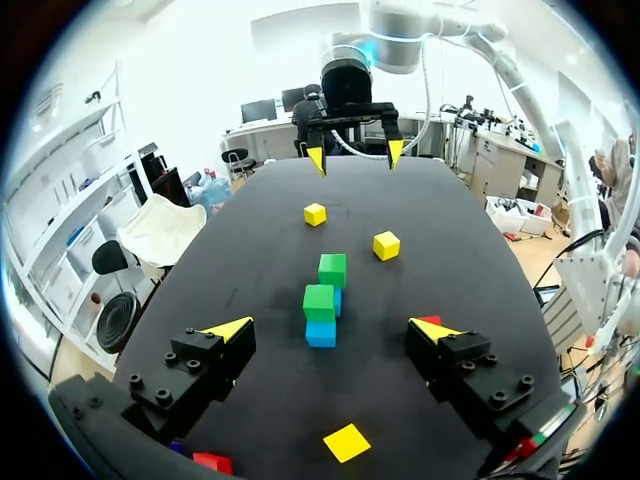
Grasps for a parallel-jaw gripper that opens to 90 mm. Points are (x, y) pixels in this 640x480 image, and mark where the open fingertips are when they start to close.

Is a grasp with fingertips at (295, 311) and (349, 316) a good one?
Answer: Yes

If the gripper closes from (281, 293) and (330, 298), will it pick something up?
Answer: No

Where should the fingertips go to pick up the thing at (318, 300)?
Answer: [[298, 318], [345, 318]]

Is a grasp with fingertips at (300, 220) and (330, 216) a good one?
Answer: Yes

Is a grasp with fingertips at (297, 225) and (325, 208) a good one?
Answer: Yes

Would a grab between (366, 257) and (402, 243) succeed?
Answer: Yes

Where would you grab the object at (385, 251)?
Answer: [[365, 247], [405, 253]]

